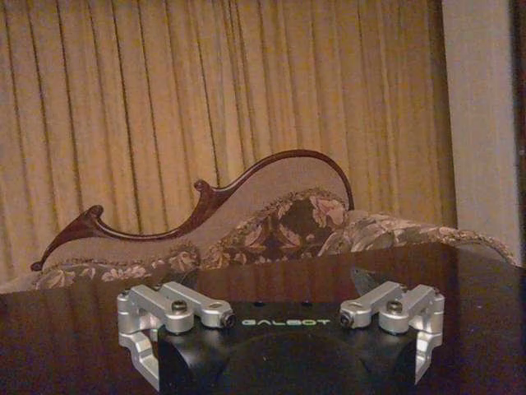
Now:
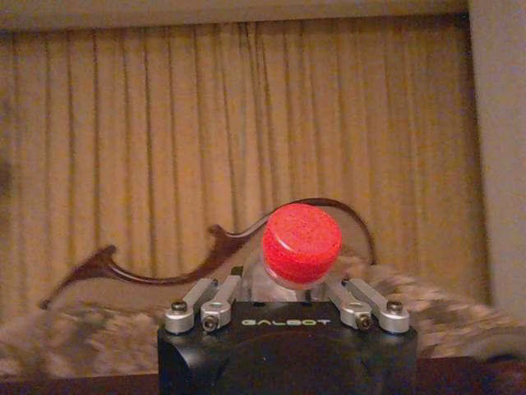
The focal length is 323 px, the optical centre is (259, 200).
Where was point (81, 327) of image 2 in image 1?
[78, 281]
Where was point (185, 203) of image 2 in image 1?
[167, 164]
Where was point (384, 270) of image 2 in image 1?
[361, 212]
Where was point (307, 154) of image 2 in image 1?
[285, 109]
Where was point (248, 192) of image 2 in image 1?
[229, 149]
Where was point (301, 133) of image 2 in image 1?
[278, 89]
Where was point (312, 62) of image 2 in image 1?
[286, 16]
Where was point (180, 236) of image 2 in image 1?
[164, 196]
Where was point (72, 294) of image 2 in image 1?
[63, 253]
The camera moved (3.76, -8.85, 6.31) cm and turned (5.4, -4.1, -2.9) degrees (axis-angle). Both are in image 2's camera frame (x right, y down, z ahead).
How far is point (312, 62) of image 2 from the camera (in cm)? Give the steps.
Match in image 1: (286, 16)
Lens distortion: small
Corrected for the turn = (286, 16) rotated by (-5.4, 4.1, 2.9) degrees = (316, 55)
Shift in y = 55 - 62 = -7 px, too small to triangulate
Depth by eye: about 223.5 cm
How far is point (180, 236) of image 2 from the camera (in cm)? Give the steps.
Match in image 1: (164, 196)
Lens distortion: small
Corrected for the turn = (164, 196) rotated by (-5.4, 4.1, 2.9) degrees = (188, 222)
Shift in y = 222 - 236 = -14 px
Pixels from centre = 222 - 200 = 22 px
Depth = (focal length * move down - pixels from centre * move ahead) / shift = (323 * (-8.85) - 22 * 6.31) / (-14) = (-2858.55 - 138.82) / (-14) = -2997.37 / (-14) = 214.1 cm
